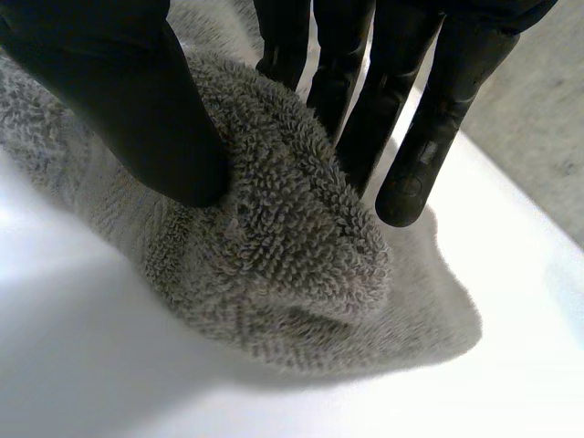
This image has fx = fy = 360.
Q: Which is the more distant of point (518, 219) and point (568, 170)?
A: point (568, 170)
Q: Point (567, 204): less than 300 millimetres from camera? True or false?
A: false
Q: Point (573, 236) is less than 290 millimetres from camera, true? True or false?
A: false
Q: Give me the range from the camera to point (533, 401). (in mm)
A: around 211 millimetres
Q: Is point (499, 236) nearer the camera than point (472, 162), or is it the reverse?
A: point (499, 236)
Q: In three-dimensional space, how far apart are point (518, 219) and point (499, 236) (mm)?
A: around 126 millimetres
